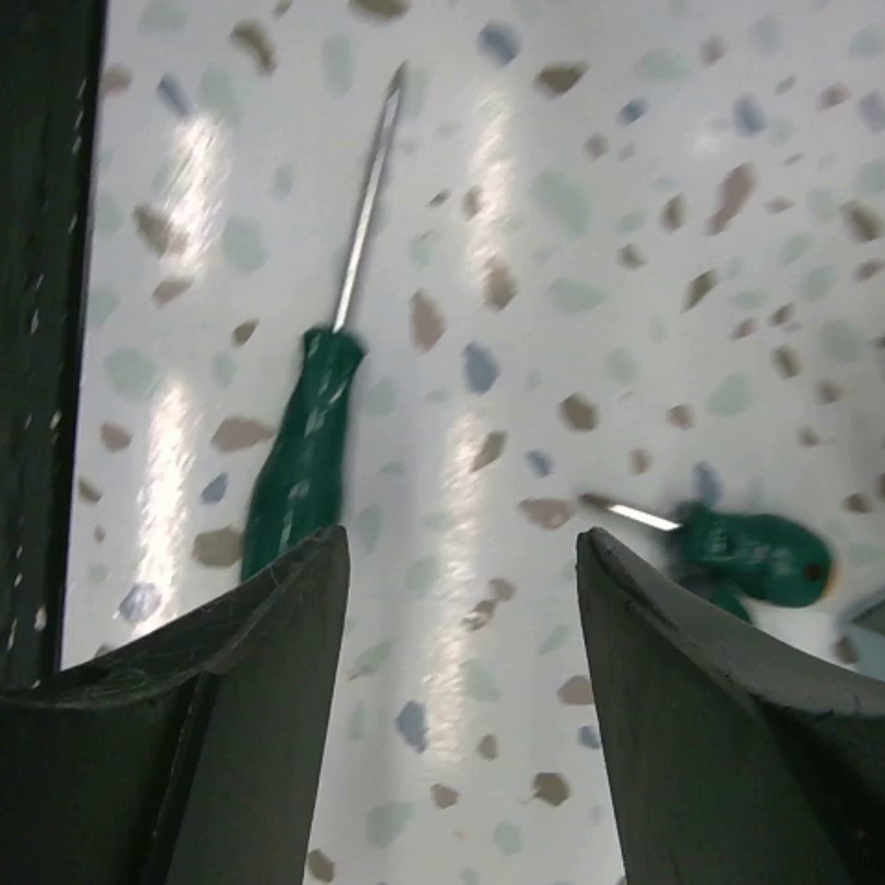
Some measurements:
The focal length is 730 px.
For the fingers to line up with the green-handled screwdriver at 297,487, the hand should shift 5.4 cm left.
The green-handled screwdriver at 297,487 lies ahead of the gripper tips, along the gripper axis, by 6.1 cm.
